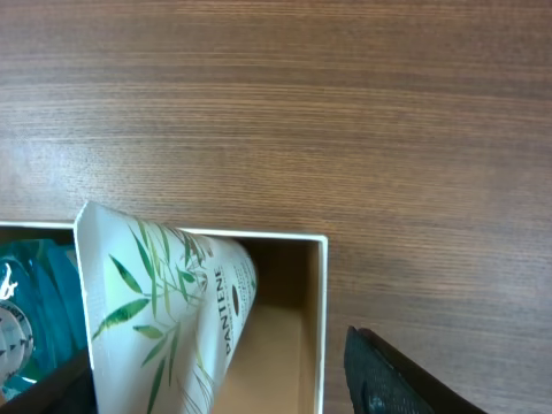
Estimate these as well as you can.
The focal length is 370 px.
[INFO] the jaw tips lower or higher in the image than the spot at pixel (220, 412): Higher.
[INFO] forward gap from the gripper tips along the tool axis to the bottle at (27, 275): 2.3 inches.
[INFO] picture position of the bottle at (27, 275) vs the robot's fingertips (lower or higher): Higher.
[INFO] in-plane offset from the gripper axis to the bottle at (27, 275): Left: 3.7 inches and down: 0.8 inches.
